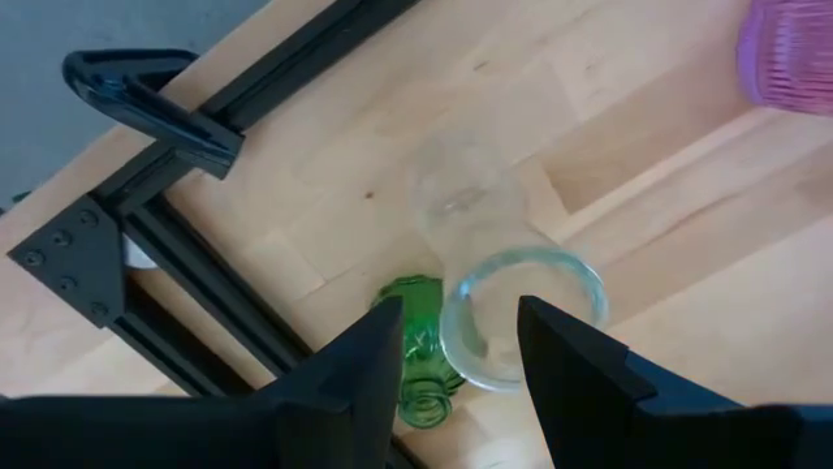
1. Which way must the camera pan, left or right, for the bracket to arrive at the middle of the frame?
left
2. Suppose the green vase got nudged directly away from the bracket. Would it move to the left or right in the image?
right
